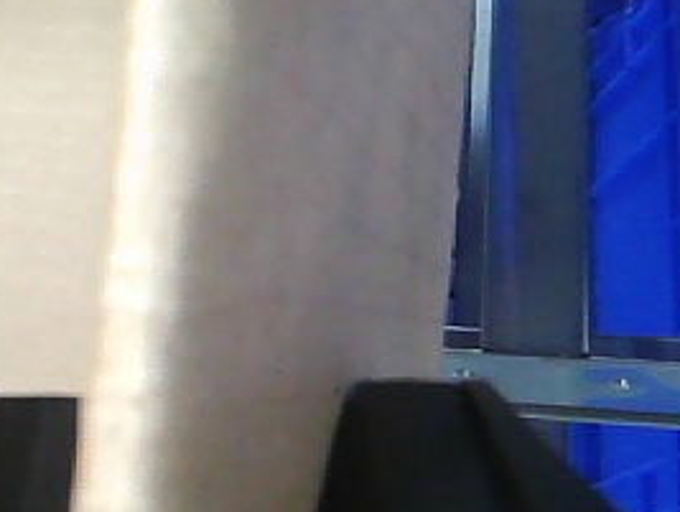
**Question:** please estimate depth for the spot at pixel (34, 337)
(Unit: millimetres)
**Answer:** Approximately 331 millimetres.

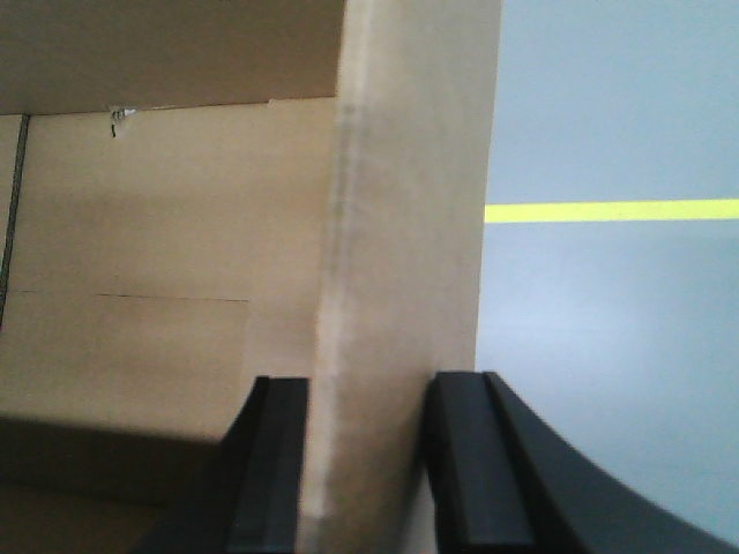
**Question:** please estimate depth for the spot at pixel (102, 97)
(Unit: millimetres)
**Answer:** Approximately 348 millimetres.

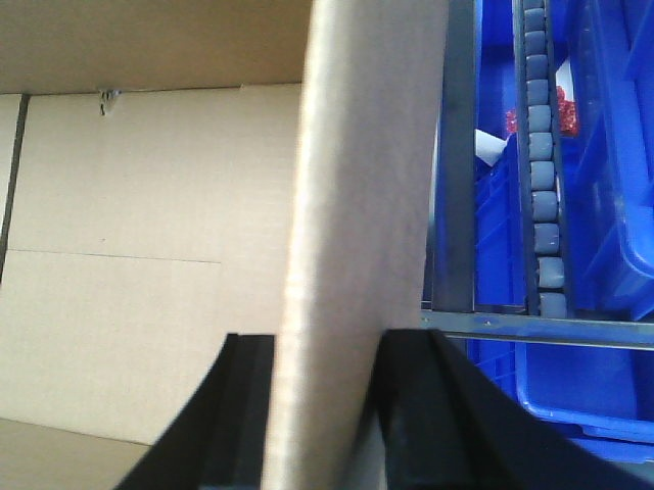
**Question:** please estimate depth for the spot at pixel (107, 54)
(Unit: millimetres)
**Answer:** Approximately 327 millimetres.

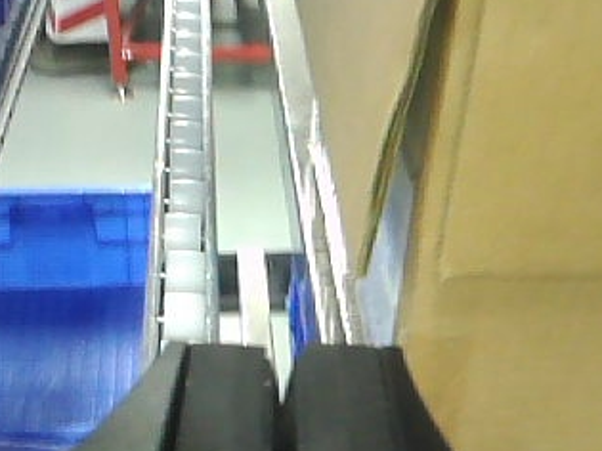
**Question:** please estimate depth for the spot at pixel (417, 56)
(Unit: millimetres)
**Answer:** Approximately 238 millimetres.

